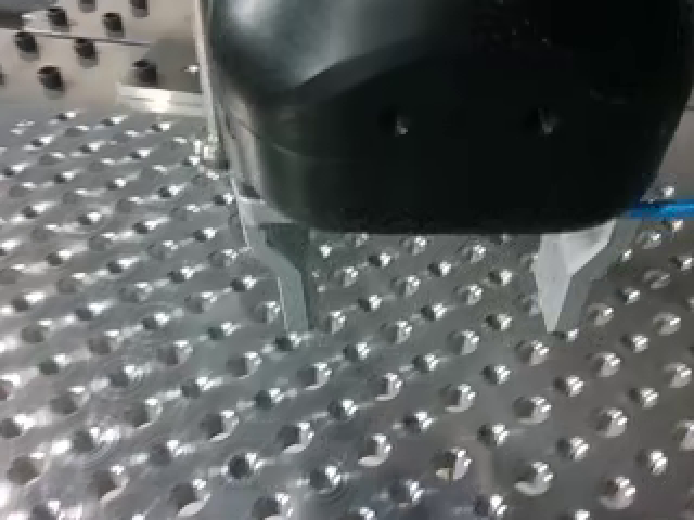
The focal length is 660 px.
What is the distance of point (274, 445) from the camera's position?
0.167 meters

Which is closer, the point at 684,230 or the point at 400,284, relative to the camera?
the point at 400,284

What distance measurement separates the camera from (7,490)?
158mm

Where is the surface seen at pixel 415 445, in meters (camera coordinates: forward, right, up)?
(0.167, 0.017, -0.047)

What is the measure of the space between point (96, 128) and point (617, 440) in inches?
8.84

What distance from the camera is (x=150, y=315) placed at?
0.199 m

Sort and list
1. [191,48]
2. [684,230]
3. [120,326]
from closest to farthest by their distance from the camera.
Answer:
[120,326] < [684,230] < [191,48]

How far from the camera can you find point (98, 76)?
306mm

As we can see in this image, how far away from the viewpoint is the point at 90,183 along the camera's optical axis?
0.247 metres

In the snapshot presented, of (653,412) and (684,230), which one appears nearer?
(653,412)

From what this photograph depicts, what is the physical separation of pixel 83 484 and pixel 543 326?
0.432 feet

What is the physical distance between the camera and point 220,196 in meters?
0.243

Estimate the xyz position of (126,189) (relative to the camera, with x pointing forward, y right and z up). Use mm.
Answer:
(245, -80, 25)

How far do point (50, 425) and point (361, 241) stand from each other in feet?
0.352

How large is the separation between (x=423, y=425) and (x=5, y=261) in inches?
5.63

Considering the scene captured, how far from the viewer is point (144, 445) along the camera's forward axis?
0.548ft

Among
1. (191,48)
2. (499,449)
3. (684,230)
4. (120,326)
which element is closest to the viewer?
(499,449)

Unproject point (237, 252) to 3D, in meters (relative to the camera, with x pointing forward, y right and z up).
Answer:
(0.220, -0.036, 0.002)

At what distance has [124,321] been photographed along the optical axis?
0.197 m

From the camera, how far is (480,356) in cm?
18.8

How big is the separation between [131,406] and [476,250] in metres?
0.118

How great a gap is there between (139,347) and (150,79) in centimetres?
14.7

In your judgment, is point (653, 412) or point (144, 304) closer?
point (653, 412)
